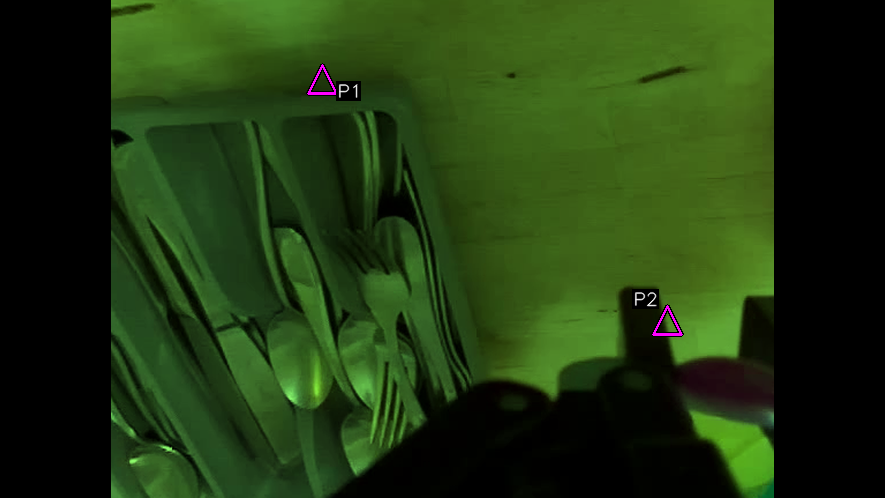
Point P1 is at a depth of 39.7 cm.
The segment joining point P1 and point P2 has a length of 21.5 cm.
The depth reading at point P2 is 44.6 cm.
